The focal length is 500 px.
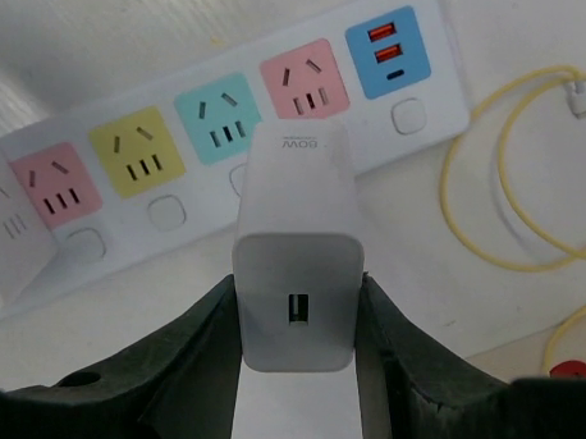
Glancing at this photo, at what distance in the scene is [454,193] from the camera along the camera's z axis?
0.289 metres

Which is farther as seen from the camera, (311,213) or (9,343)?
(9,343)

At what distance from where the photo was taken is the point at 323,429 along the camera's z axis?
325 millimetres

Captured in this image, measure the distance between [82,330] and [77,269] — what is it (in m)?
0.059

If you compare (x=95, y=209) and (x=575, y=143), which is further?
(x=575, y=143)

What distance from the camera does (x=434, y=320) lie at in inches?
12.25

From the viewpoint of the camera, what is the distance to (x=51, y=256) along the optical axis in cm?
23.9

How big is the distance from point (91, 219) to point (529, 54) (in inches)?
9.63

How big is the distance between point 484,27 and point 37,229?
24.5 centimetres

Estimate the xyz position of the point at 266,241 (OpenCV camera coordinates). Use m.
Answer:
(-0.006, 0.005, 0.119)

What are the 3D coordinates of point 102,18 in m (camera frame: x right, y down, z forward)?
(-0.091, -0.097, 0.246)

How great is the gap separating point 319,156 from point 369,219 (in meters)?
0.153

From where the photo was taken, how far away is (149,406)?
0.067 meters

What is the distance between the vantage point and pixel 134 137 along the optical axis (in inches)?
9.23

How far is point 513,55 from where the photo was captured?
10.61 inches

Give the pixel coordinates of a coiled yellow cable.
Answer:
[512, 173]

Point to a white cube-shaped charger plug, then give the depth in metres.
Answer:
(297, 256), 0.121 metres

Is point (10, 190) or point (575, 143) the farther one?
point (575, 143)

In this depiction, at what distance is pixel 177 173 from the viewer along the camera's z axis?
24.1 cm
